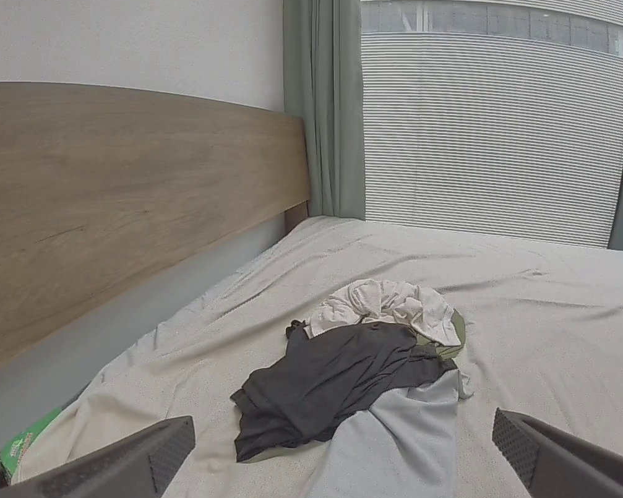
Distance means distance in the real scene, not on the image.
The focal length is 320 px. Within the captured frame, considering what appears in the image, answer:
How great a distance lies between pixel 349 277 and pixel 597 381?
0.614 metres

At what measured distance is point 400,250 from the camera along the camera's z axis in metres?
1.081

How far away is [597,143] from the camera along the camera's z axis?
1140 mm

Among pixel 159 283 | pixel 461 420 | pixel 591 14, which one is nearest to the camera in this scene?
pixel 461 420

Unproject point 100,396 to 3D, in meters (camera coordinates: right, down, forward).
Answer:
(-0.312, 0.211, 0.394)

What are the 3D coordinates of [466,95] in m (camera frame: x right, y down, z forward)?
(0.707, -0.719, 1.298)

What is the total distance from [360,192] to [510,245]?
0.701 m

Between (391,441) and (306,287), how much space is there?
0.495 meters

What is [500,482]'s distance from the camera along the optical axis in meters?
0.294

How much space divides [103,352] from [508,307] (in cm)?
92.8

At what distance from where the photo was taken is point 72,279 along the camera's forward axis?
47.5 centimetres

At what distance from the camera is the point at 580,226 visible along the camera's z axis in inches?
49.46

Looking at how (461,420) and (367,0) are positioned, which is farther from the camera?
(367,0)

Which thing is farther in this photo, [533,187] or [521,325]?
[533,187]

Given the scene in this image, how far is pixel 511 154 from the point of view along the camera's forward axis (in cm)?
129.8

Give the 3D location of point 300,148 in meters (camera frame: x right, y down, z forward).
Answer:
(-0.053, -0.457, 1.426)

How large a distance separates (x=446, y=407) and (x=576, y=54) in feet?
5.499

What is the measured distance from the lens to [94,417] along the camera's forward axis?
37.5 cm

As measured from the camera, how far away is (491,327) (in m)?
0.617

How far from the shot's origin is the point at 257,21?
3.613ft

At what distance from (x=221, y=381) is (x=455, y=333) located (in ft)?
1.474

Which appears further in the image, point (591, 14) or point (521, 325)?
point (591, 14)

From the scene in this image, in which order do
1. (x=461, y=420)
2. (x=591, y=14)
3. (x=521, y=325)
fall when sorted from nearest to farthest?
(x=461, y=420), (x=521, y=325), (x=591, y=14)
